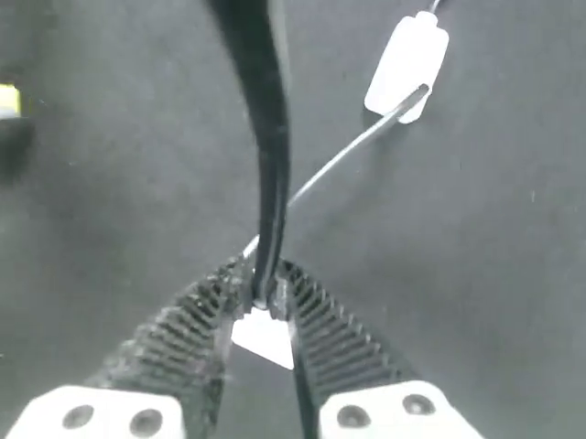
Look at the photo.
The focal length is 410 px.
Q1. Estimate the camera's range to pixel column 111, row 33. (Unit: inches)
A1. 9.0 inches

Q2. In terms of depth, which comes first from the camera: pixel column 361, row 361 or the thin grey strip at column 366, row 135?
A2. Pixel column 361, row 361

Q3. What distance separates the outlet socket at column 406, row 69 from the camera (inches)?
A3. 9.3 inches

Q4. Quick one: depth of pixel column 548, row 132 (inches)?
A4. 10.2 inches

Q5. 14 inches — is pixel column 25, row 255 closer than that to the camera? Reply YES or NO.
A5. YES

Q6. What is the distance between pixel column 111, row 33 and the thin grey strip at column 366, row 135, measured point to point (inches)?
A6. 6.0 inches

Q7. At what distance from the camera does pixel column 184, row 202 appear (inches)?
A7. 9.5 inches

